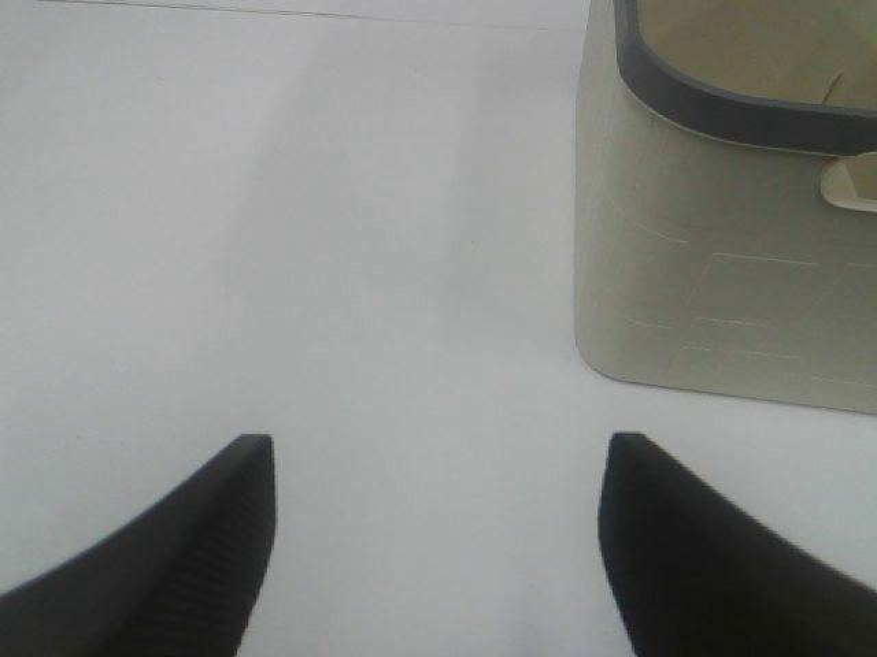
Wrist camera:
[request] how far is the beige bin near (714, 274) away from the gripper tips
[reply] 26.1 centimetres
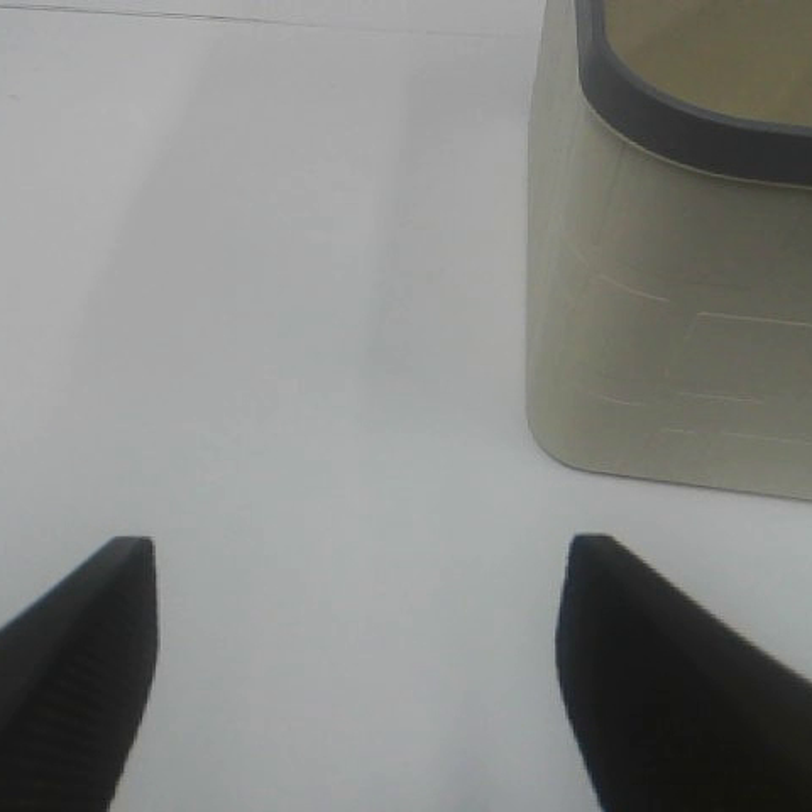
[request] how far is the beige bin near (697, 339) away from the gripper tips
[reply] 26.1 centimetres
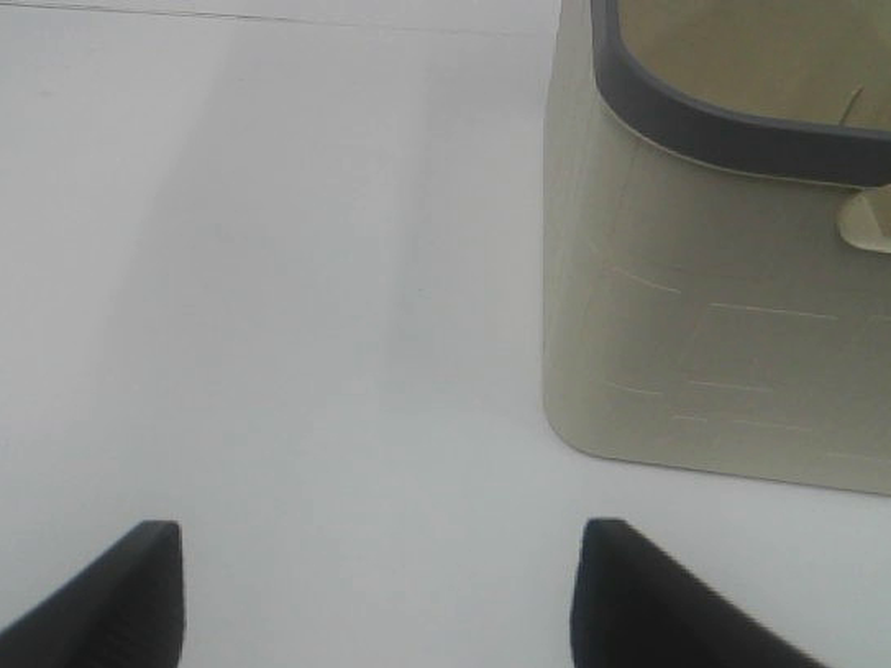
[request] how far is the beige bin near (724, 314) away from the gripper tips
[reply] 25.7 centimetres
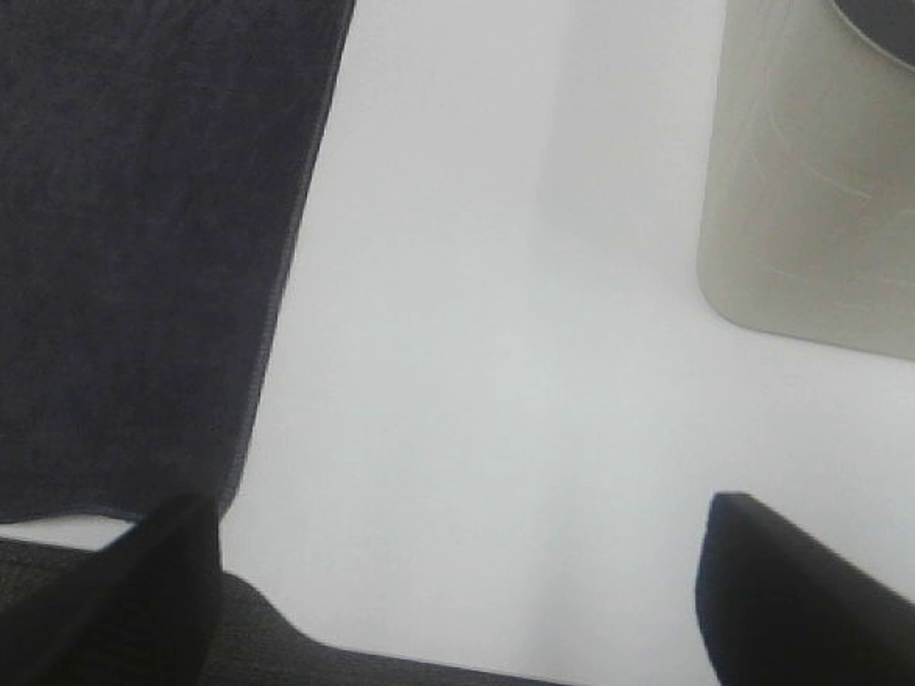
[request] how far is the towel near (116, 267) away from the gripper tips
[reply] 33.9 centimetres
